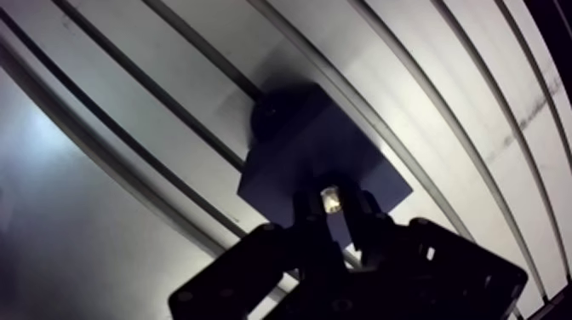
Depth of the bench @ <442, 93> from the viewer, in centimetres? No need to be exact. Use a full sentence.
In this image, the depth of the bench @ <442, 93> is roughly 23 centimetres.

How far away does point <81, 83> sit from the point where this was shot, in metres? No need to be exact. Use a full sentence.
Point <81, 83> appears at a camera distance of 0.23 metres.

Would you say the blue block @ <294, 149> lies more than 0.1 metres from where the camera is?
Yep

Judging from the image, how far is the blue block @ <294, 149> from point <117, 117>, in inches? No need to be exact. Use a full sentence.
Measured in 3D, the distance from the blue block @ <294, 149> to point <117, 117> is 6 inches.

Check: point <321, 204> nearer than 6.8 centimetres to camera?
Nope

